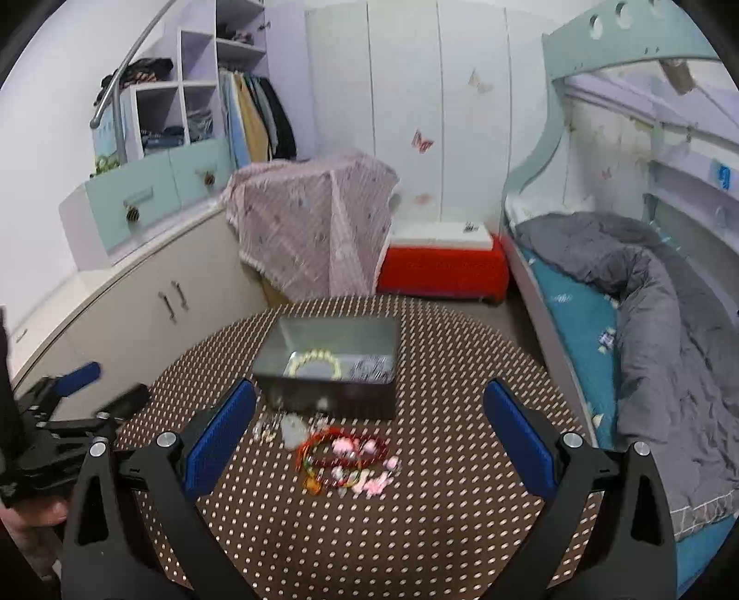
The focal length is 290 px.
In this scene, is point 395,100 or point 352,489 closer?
point 352,489

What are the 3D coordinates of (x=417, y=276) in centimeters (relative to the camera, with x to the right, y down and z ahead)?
(26.6, -13.6, 151.9)

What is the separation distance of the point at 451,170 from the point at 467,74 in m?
0.607

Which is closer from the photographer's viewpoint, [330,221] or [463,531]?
[463,531]

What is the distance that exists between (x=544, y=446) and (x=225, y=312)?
1.194 m

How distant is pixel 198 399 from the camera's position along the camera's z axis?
30.7 cm

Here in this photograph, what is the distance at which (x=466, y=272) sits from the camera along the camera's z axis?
145.1 cm

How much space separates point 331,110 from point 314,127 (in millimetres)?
148

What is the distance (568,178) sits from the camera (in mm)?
1291

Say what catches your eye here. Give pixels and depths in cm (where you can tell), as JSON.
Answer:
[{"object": "dark box", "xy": [330, 369], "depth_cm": 33.6}, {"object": "striped cloth", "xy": [314, 226], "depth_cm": 104.1}, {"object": "round desk", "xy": [462, 531], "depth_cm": 17.0}, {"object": "grey blanket", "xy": [647, 296]}, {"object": "red chest", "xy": [444, 270], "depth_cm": 146.9}]

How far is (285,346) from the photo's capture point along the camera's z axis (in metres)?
0.342

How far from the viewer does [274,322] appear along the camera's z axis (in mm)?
434

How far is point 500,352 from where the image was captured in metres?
0.337

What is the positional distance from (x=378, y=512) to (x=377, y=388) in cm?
11.5

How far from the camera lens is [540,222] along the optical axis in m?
1.214

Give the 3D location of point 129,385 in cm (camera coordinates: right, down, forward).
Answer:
(-70.5, 24.7, 59.5)

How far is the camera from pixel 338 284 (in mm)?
1063

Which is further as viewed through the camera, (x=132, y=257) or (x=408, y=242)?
(x=408, y=242)
